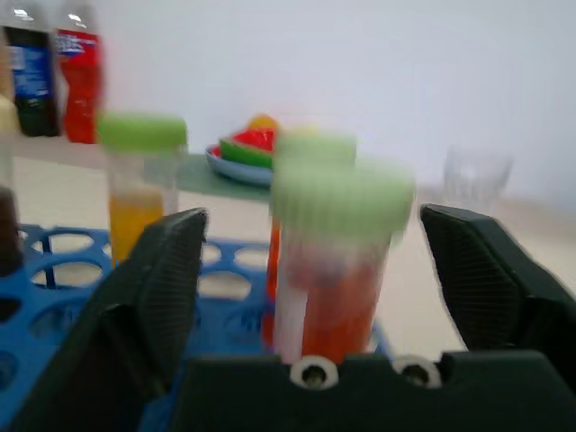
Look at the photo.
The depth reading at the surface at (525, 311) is 62 millimetres.
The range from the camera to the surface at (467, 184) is 490 millimetres.
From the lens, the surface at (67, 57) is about 575 millimetres away.
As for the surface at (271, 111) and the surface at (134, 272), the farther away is the surface at (271, 111).
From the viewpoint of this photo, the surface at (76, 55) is 577 millimetres away.
